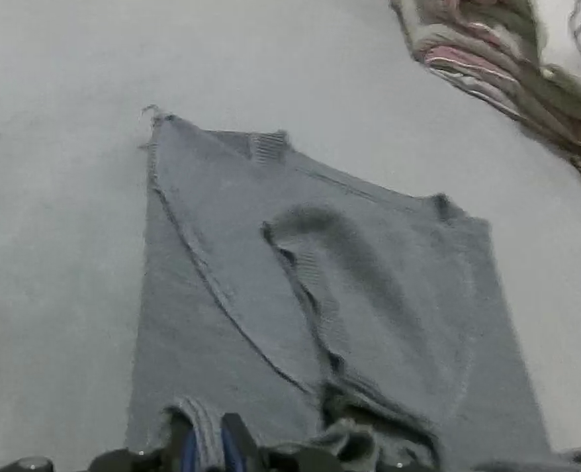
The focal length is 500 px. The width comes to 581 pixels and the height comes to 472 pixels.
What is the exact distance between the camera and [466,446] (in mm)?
239

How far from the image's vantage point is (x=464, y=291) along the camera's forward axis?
347 mm

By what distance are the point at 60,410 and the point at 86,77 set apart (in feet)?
0.997

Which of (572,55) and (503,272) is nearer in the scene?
(503,272)

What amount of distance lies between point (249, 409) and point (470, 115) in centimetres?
67.8

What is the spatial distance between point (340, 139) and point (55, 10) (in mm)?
352

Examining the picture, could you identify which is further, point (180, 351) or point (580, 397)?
point (580, 397)

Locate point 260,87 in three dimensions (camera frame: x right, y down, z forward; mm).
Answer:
(-27, -152, 486)

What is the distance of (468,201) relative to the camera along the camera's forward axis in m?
0.490

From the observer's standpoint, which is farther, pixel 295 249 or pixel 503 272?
pixel 503 272

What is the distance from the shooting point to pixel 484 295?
1.165 feet

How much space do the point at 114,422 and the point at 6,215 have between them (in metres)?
0.137

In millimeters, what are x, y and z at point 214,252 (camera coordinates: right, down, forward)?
(-42, 9, 273)

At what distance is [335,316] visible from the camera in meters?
0.267

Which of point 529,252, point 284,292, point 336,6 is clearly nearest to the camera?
point 284,292

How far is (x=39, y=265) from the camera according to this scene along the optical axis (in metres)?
0.227

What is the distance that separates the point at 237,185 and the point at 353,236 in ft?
0.272

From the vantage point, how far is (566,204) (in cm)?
65.3

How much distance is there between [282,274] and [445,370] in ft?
0.367

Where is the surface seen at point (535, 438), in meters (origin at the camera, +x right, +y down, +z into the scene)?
(0.160, 0.119, 0.266)

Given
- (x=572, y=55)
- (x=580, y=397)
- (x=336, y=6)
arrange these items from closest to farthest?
1. (x=580, y=397)
2. (x=572, y=55)
3. (x=336, y=6)

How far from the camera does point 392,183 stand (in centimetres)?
44.2

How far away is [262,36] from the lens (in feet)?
2.028
